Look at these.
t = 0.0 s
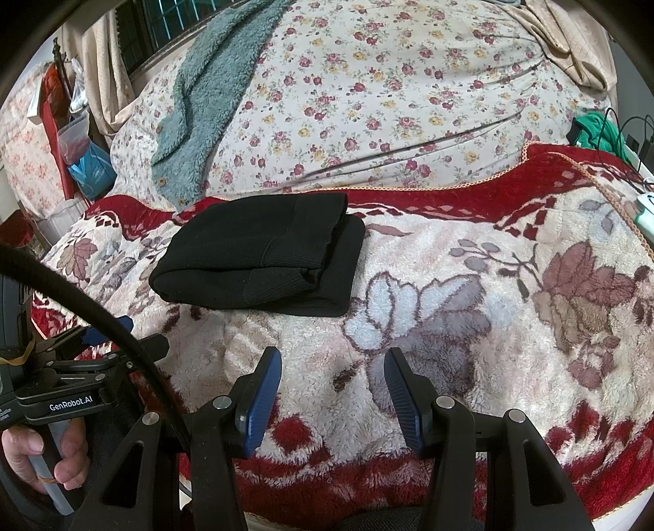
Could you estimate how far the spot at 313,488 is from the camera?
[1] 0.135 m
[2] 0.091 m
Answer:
1
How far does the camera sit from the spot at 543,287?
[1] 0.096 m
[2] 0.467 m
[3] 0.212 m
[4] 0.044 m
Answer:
3
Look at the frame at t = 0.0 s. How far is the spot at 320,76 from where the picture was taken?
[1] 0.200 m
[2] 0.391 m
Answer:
2
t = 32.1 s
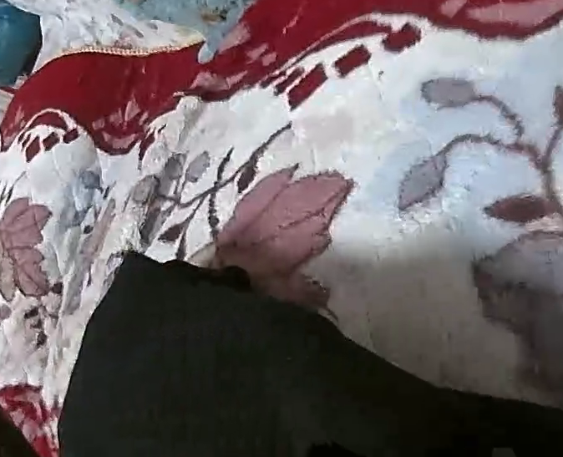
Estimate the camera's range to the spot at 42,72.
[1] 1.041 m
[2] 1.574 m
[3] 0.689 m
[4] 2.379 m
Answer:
3
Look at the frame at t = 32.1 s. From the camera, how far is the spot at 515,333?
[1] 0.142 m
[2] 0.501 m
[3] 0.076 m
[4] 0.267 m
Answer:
1
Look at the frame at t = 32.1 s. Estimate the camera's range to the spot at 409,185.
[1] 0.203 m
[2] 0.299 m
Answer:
1
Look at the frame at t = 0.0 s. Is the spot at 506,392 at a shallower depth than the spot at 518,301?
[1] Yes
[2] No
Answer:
1
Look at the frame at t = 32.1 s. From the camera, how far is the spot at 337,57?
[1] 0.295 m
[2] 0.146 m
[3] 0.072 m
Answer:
1
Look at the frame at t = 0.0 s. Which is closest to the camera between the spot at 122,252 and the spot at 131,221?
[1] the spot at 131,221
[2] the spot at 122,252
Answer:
2
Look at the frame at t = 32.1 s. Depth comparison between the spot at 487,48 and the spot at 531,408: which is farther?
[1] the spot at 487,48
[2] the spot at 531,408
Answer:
1
